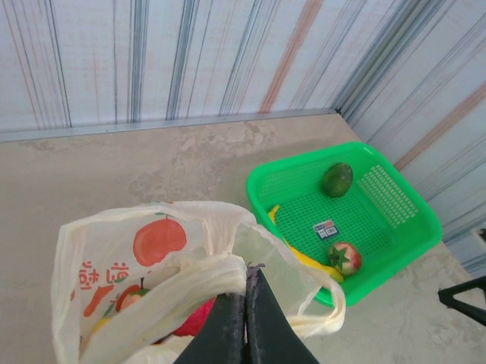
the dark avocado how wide It measures about 8.1 cm.
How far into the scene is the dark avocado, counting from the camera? It's about 63.0 cm away.
